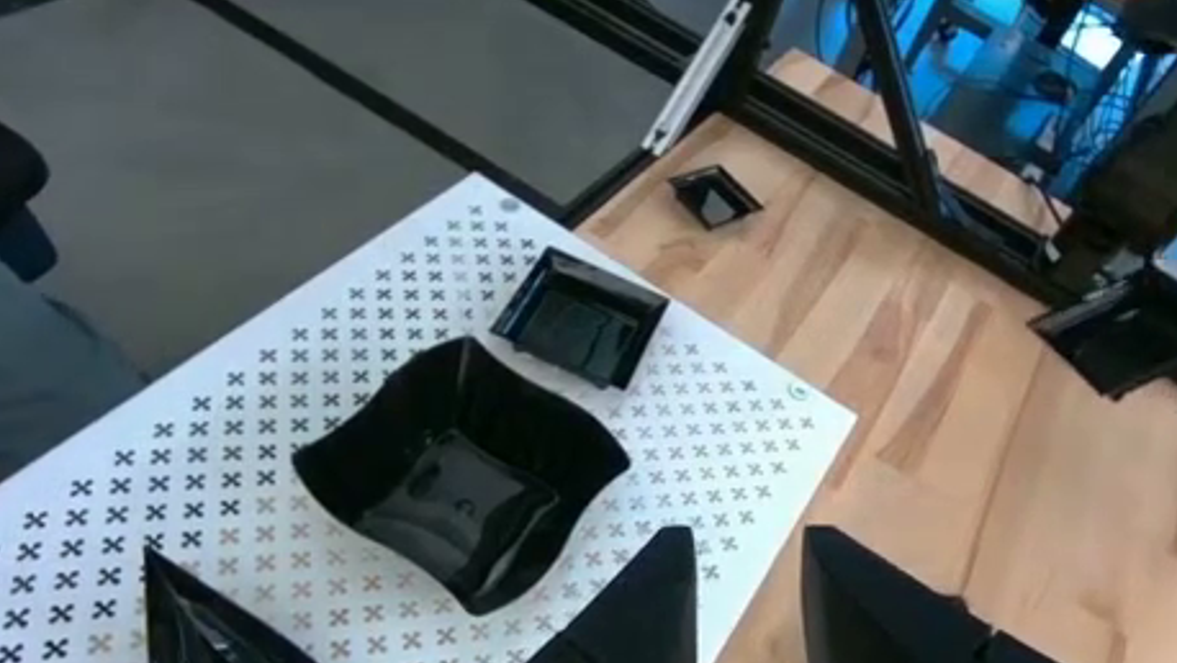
Hey, how wide's the wavy-edged black plate at pixel (461, 471), in centimeters?
8.4
Is the width of the glossy black mini plate at pixel (579, 319) above 5 cm? (yes/no)
yes
In this picture, how far from the camera is the wavy-edged black plate at pixel (461, 471), in centimeters?
31.7
Tell me the distance from the camera to the glossy black mini plate at pixel (579, 319). Answer in centimeters.
37.5
